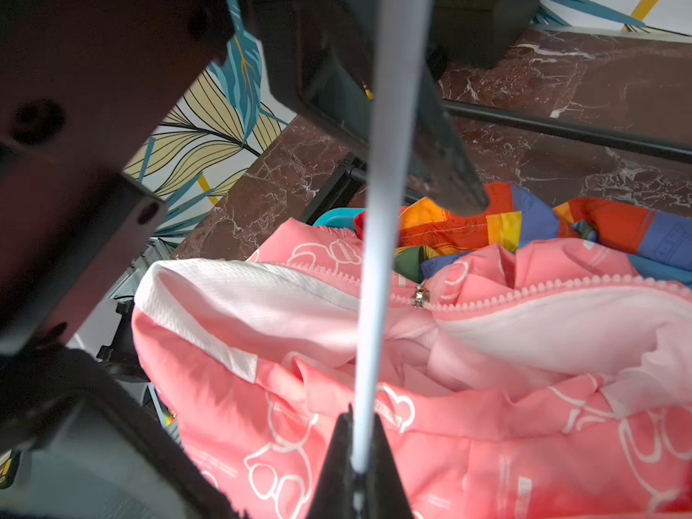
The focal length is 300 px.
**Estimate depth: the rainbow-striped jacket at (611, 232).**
Looks like 21.1 centimetres.

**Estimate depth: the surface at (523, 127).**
Looks like 40.1 centimetres.

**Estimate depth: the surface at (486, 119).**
Looks like 43.0 centimetres.

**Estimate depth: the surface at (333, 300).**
Looks like 17.1 centimetres.

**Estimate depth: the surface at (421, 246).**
Looks like 27.9 centimetres.

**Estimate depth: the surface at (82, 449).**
Looks like 8.3 centimetres.

